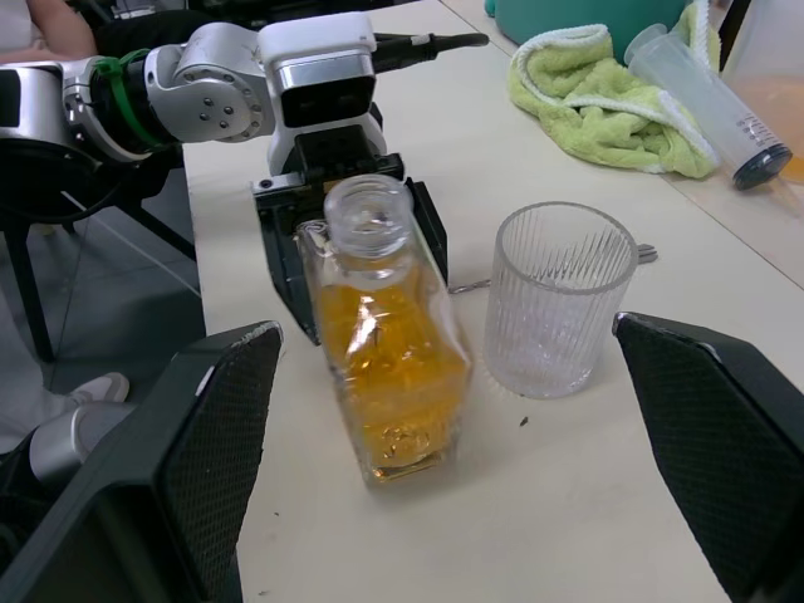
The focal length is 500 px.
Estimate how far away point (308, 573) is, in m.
0.229
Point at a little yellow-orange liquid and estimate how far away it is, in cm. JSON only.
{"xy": [403, 373], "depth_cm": 19.6}
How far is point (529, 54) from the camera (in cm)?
49.8
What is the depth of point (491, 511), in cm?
24.6
